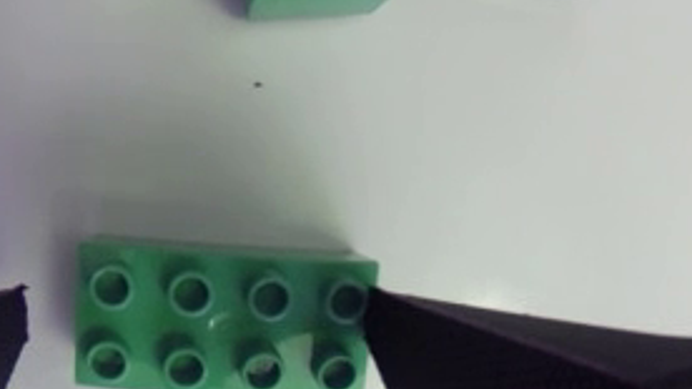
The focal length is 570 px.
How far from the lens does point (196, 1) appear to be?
12.9cm

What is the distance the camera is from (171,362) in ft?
0.357

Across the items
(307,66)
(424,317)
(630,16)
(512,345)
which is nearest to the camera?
(512,345)

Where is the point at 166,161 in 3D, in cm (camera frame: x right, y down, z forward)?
(-4.1, -0.7, 12.8)

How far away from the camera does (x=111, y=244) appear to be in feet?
0.351

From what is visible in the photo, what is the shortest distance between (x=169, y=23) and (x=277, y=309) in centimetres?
7.1

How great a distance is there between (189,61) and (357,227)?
57 mm

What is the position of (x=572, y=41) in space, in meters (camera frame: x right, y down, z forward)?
(0.069, -0.043, 0.156)

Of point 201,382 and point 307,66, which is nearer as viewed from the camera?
point 201,382

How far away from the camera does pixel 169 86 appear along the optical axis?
0.128 metres

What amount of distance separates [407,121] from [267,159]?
0.120 feet

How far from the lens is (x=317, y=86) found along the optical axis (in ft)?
0.448

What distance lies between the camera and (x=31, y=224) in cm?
12.0

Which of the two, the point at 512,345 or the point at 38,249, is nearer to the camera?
the point at 512,345

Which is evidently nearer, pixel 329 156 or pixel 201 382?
pixel 201 382

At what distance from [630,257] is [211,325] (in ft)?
0.421

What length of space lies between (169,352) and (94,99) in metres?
0.061

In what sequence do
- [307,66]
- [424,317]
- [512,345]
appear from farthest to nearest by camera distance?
[307,66] → [424,317] → [512,345]

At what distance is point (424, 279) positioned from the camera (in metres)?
0.145

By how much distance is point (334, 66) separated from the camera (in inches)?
5.42

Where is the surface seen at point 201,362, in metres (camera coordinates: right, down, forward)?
(-0.028, 0.035, 0.111)

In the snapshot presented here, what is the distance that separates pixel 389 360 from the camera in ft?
0.354

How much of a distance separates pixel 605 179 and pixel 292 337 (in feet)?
0.343
